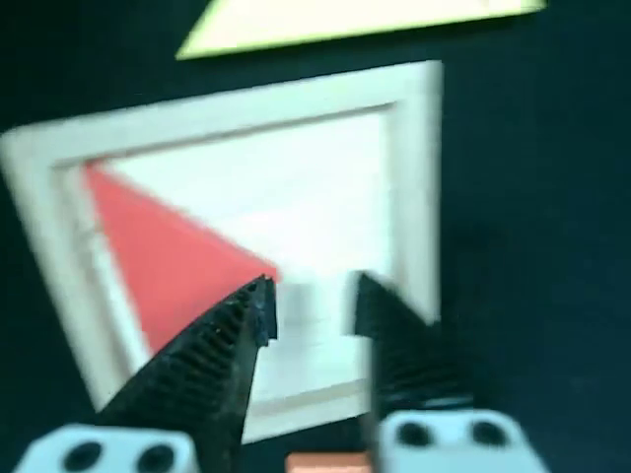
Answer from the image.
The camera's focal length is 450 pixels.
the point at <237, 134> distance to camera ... 13.7 cm
